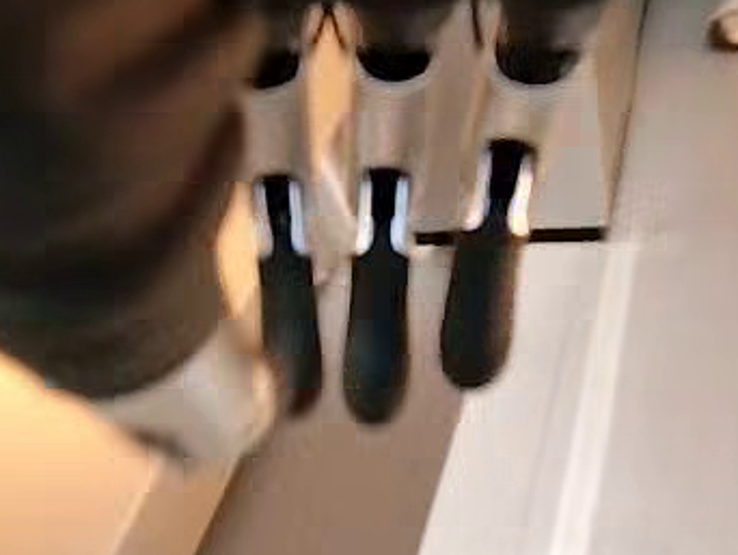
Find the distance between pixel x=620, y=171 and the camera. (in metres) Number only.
1.074
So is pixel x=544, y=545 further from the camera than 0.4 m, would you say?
Yes
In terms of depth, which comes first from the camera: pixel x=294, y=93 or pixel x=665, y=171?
pixel x=294, y=93
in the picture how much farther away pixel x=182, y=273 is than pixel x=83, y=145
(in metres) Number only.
0.024
